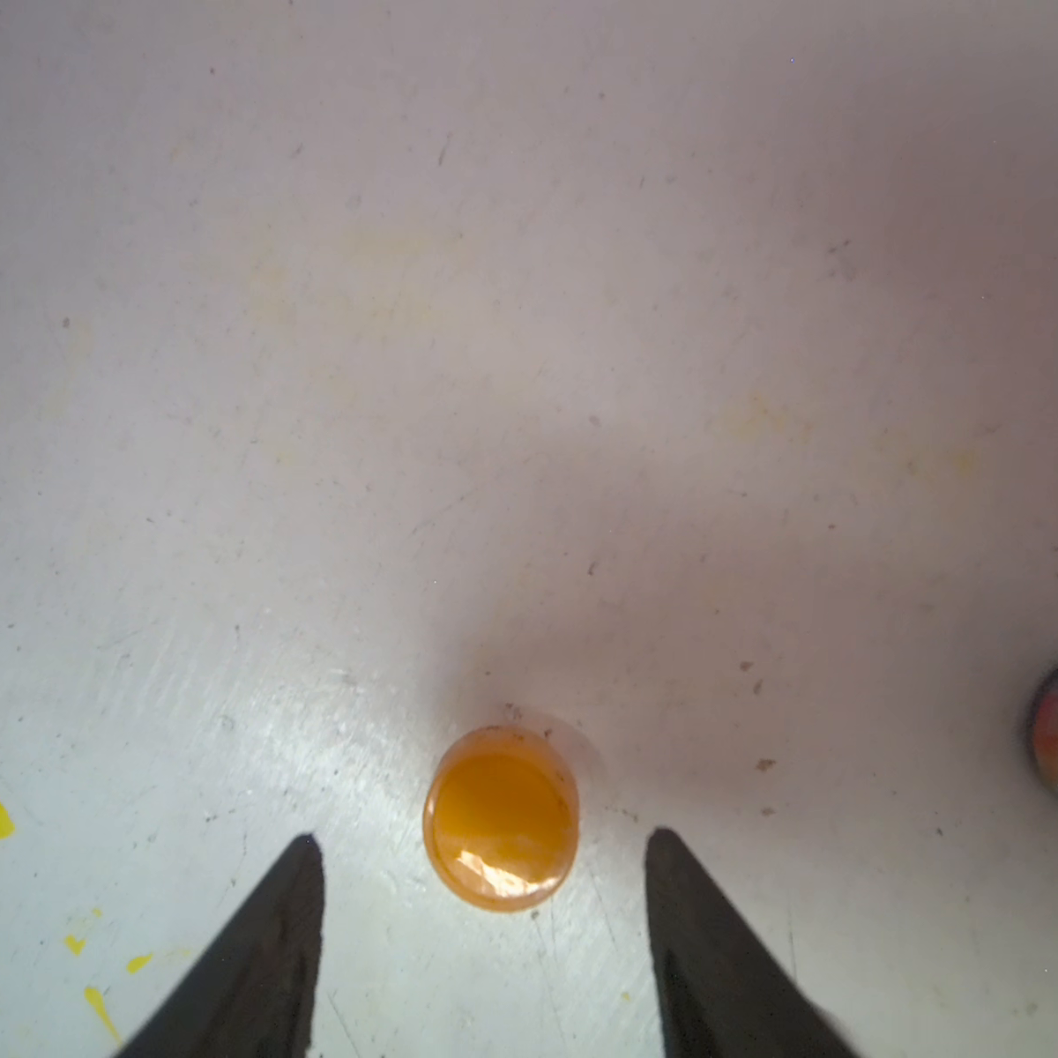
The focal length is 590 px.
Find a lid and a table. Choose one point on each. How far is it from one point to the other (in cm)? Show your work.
Lid: at (502, 822), depth ≈ 12.0 cm
Table: at (497, 368), depth ≈ 13.3 cm
Difference across the image ≈ 8.9 cm
Depth difference = 13.3 - 12.0 = 1.3 cm
Total distance = √(difference across the image² + depth difference²) = √(8.9² + 1.3²) = 9.0 cm
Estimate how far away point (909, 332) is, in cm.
12.3
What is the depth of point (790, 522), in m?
0.127
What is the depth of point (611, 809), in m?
0.132
